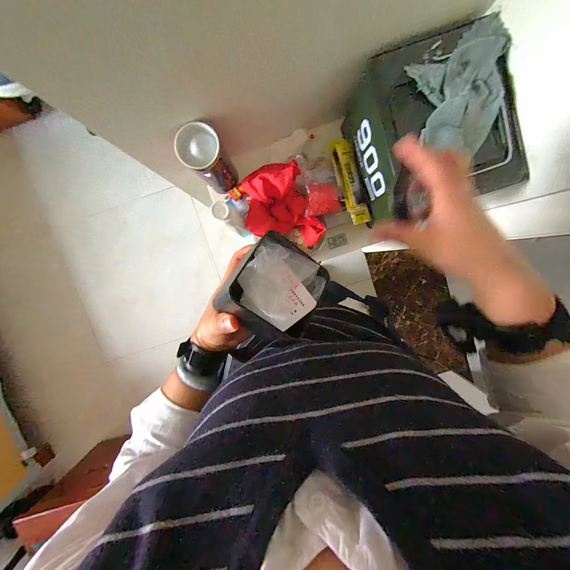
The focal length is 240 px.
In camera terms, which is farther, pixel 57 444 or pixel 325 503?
pixel 57 444

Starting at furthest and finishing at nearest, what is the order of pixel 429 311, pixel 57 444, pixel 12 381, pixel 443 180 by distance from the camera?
pixel 57 444
pixel 12 381
pixel 429 311
pixel 443 180

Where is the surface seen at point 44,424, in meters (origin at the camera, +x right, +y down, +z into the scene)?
(-1.390, 0.808, 1.407)

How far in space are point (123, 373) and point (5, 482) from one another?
2.220 ft

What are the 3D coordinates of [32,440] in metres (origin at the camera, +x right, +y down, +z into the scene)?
(-1.374, 0.845, 1.323)

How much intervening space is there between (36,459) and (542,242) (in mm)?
3067

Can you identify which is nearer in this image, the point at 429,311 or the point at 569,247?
the point at 429,311

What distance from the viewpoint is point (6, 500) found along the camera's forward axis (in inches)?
46.10

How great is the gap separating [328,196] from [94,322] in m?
1.56

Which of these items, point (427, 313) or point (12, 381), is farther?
point (12, 381)

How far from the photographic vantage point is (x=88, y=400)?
1581 millimetres

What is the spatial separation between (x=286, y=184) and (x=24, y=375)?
1790 mm

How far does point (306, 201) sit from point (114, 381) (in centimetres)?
194.9

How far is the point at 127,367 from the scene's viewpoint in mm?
1737

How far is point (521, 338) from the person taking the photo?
0.24 meters

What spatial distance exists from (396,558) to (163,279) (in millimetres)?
1651

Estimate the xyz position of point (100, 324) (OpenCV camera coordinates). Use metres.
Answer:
(-1.088, 0.230, 1.432)

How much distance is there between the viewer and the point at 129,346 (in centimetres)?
167.5

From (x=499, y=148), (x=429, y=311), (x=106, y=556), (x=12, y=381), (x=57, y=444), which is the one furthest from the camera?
(x=57, y=444)

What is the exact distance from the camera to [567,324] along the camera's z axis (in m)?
0.21

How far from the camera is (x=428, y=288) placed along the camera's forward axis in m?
0.29

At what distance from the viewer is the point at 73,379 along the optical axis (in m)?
1.51
